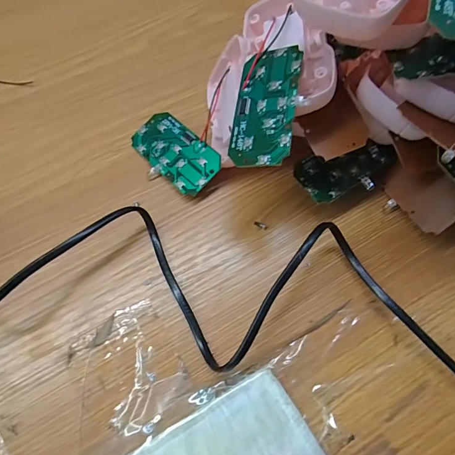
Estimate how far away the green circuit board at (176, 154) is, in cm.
27.1
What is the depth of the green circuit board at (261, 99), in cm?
21.3
